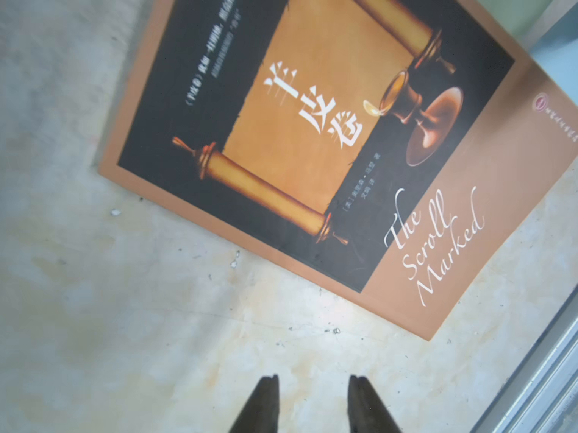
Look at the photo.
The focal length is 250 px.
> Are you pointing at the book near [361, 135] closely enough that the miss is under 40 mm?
Nope
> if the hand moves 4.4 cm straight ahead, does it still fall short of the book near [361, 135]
Yep
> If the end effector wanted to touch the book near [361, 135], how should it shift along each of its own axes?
31 mm right, 71 mm up, 72 mm forward
